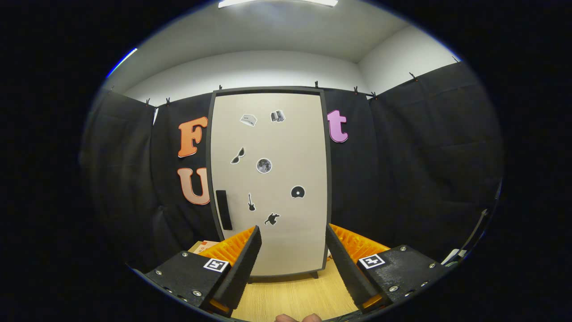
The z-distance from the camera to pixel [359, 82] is 113.4 cm.
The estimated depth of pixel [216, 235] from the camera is 85.7 cm.
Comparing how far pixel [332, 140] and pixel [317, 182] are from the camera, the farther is pixel [332, 140].
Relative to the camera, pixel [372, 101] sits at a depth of 99.9 cm.
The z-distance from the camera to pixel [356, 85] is 112.7 cm.
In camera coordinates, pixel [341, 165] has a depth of 104.1 cm.
